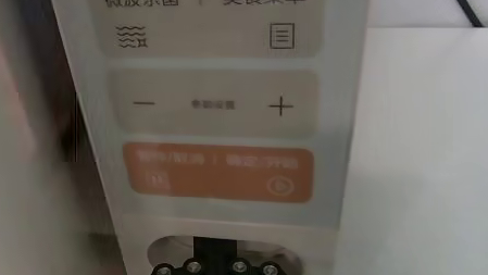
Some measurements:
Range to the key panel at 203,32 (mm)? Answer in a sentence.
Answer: In this image, the depth of the key panel at 203,32 is roughly 109 mm.
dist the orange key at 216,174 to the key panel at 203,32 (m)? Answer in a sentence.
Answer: The straight-line distance between the orange key at 216,174 and the key panel at 203,32 is 0.049 m.
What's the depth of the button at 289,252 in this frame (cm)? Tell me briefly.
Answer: The button at 289,252 is at a depth of 14.9 cm.
